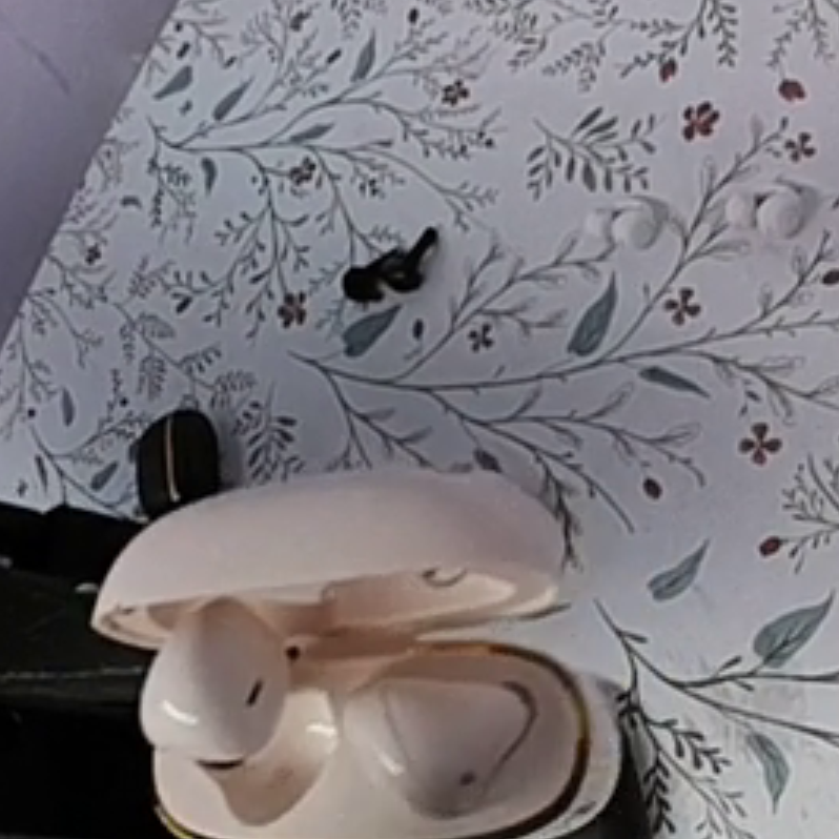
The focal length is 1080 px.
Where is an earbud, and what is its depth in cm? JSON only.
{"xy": [212, 692], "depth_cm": 10.2}
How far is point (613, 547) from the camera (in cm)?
38.0
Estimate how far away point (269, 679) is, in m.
0.105
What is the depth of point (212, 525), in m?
0.109
